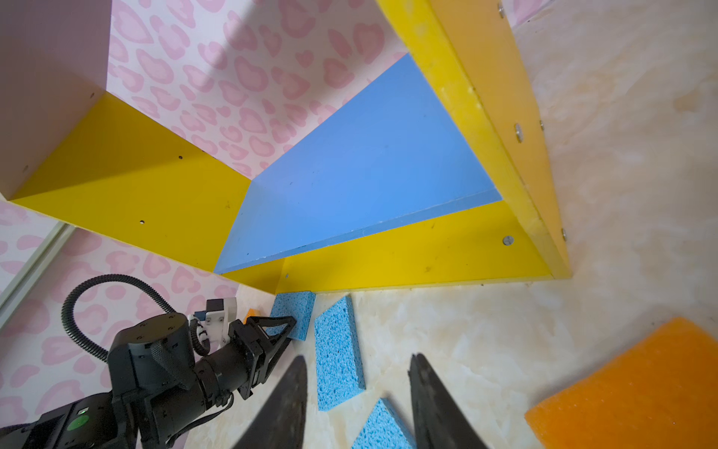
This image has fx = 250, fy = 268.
**A shout from the camera bounces off each object. Which of the light blue sponge seen at (292, 304) or the orange sponge seen at (647, 403) sends its echo back slower?**
the light blue sponge

**Would the lens need a shorter focus distance for the orange sponge seen at (647, 403) than for the light blue sponge seen at (292, 304)?**
yes

**Would the light blue sponge seen at (292, 304) have to move rightward in the image to sit directly above or below the orange sponge seen at (647, 403)?**
yes

**Suppose a caption reads 'the orange sponge seen at (647, 403) appears on the right side of the light blue sponge seen at (292, 304)'. Is the caption in error?**
no

